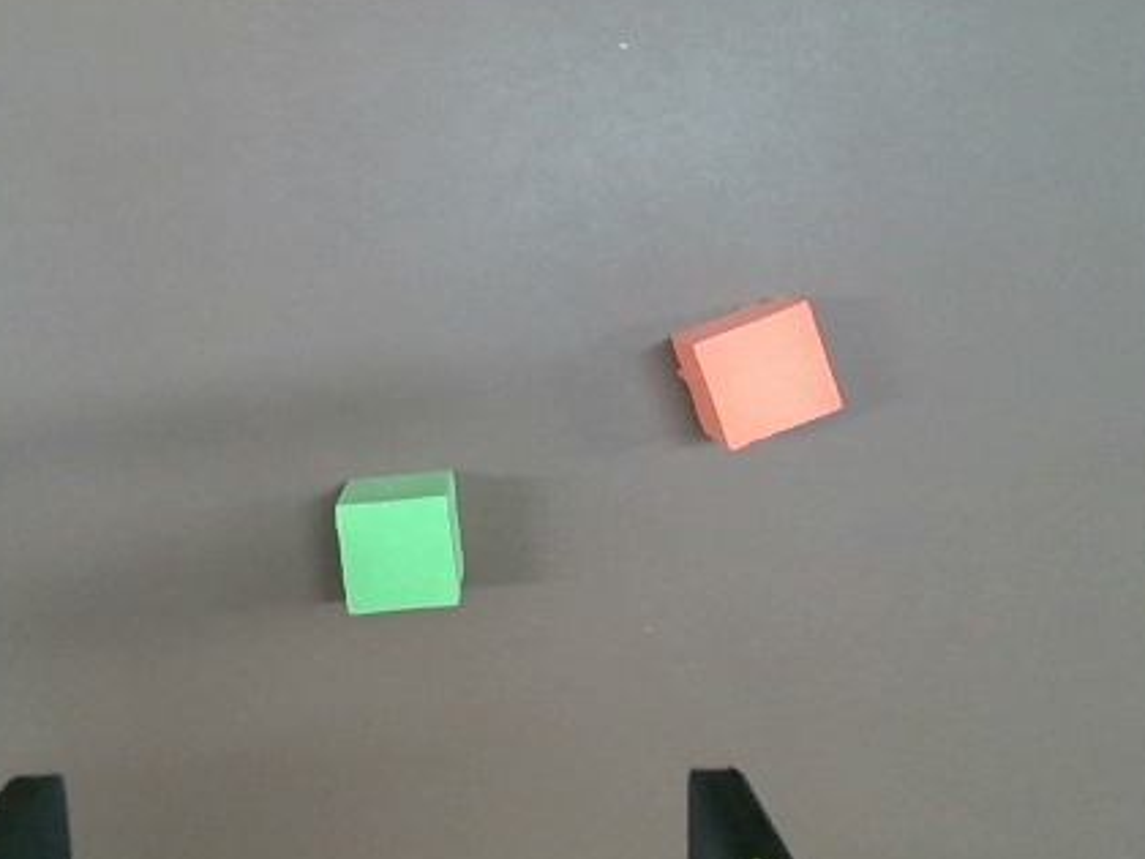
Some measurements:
If the camera pans right, will the orange block @ column 756, row 369 drift toward the middle of the frame?
Answer: yes
If the aim is to nudge the green cube @ column 399, row 533 so it ends up further from the orange block @ column 756, row 369, should the gripper contact the green cube @ column 399, row 533 on its right or left side from the camera's perspective?
Answer: right
If I poke the green cube @ column 399, row 533 on its left side, will it slide toward the centre of the photo?
Answer: yes
If a banner gradually covered the image from the bottom up, which of the orange block @ column 756, row 369 or the green cube @ column 399, row 533 would be hidden first?
Answer: the green cube
